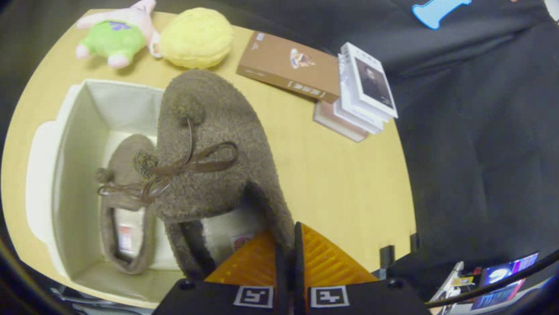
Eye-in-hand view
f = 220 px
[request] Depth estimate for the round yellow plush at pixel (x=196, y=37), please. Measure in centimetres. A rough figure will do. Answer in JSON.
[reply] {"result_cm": 35}
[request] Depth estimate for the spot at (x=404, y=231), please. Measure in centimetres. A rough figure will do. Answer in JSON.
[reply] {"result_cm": 57}
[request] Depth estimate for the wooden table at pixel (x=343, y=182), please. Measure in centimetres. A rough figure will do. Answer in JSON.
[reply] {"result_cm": 52}
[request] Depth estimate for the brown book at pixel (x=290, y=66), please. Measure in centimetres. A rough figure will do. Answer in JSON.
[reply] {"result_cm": 50}
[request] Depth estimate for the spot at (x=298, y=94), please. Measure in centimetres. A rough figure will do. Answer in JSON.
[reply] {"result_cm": 56}
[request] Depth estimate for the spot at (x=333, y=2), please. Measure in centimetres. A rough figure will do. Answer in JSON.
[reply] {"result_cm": 56}
